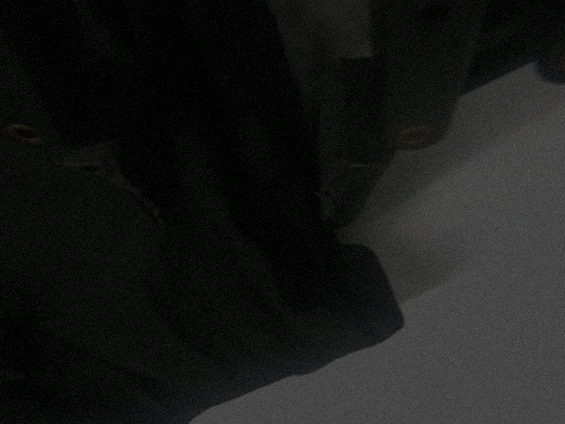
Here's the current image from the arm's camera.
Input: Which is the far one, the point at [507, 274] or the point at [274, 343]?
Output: the point at [507, 274]
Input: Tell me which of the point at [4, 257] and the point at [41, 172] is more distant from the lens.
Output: the point at [4, 257]
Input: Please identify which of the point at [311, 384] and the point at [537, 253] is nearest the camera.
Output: the point at [537, 253]
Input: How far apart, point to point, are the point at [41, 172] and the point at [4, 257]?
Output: 5.2cm
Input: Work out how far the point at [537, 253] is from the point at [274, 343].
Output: 8.2cm
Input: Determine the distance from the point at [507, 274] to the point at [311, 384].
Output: 8.2cm
